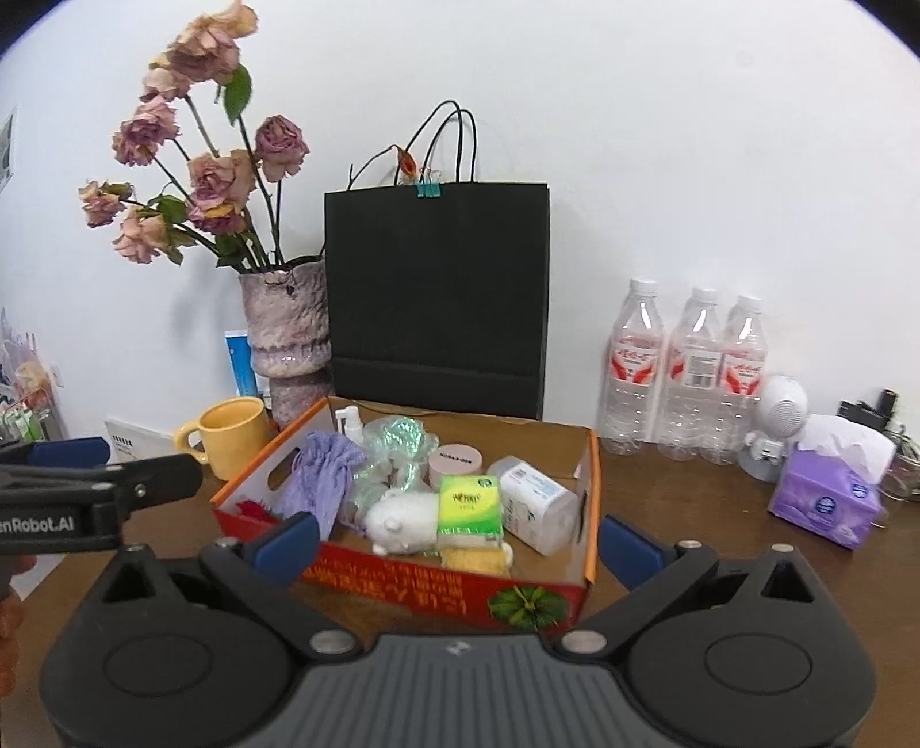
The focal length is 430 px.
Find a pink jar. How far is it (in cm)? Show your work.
Position in the image: (455, 461)
Endpoints: (427, 471), (480, 453)
Apparent size = sqrt((480 - 427)^2 + (471 - 453)^2) = 56 px
Real size ≈ 5.8 cm
Depth = focal length * real size / apparent size = 430 * 5.8 / 56 = 44.5 cm
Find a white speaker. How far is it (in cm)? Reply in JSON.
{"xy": [775, 426], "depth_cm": 43.8}
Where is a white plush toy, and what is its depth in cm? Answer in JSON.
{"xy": [403, 518], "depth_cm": 34.9}
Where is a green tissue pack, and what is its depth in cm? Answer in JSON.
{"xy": [466, 507], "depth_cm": 32.9}
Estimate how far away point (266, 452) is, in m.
0.414
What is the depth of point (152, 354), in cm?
78.6
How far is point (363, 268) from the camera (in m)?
0.447
